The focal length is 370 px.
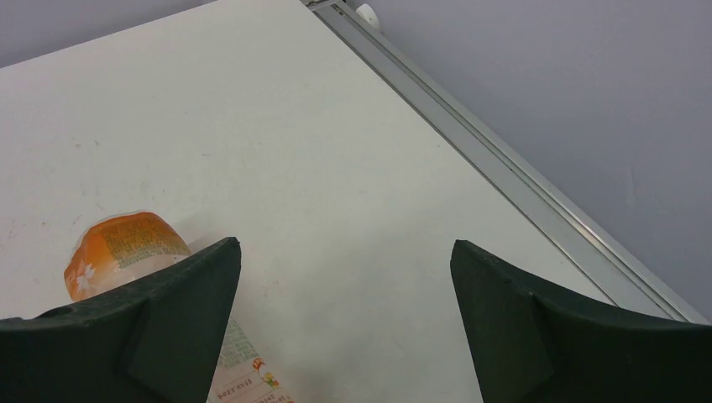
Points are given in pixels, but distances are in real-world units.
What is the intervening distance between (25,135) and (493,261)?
429 millimetres

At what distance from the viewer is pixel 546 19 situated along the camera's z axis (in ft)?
0.858

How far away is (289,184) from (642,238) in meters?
0.272

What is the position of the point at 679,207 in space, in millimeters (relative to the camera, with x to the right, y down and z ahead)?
(215, 4, 237)

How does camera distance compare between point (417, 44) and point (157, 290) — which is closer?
point (157, 290)

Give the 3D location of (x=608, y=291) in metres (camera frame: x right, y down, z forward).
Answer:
(0.170, 0.061, 0.241)

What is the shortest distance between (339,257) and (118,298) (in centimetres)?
17.9

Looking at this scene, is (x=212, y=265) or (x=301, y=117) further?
(x=301, y=117)

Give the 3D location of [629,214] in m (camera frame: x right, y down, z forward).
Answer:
(0.207, 0.010, 0.270)

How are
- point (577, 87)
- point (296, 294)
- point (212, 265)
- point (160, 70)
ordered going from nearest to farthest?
point (212, 265), point (296, 294), point (577, 87), point (160, 70)

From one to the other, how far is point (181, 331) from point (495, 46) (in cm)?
32.0

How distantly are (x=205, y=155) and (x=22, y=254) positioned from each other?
0.491ft

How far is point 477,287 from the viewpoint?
0.393ft

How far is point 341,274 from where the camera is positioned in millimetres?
249

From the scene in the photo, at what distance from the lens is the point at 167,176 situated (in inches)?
12.01

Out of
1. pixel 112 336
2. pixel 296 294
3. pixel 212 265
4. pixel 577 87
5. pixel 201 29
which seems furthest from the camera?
pixel 201 29

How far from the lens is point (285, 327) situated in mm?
230

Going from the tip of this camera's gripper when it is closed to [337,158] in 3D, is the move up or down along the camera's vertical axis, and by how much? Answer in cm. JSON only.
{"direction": "up", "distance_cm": 5.4}

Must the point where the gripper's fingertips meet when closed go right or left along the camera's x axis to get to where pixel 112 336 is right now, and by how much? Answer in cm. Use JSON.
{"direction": "left", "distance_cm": 4.3}

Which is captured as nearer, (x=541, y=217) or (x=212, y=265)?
(x=212, y=265)

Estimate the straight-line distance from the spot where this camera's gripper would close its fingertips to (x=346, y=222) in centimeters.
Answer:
12.3

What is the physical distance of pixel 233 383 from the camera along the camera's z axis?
6.59 inches

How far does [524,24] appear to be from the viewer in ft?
0.913

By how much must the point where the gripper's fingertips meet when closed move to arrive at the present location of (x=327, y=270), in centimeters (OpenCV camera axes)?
(-1.5, 3.0, 10.2)

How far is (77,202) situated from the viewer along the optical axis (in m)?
0.293

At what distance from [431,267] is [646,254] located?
16.8 cm

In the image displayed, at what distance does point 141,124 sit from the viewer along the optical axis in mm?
344
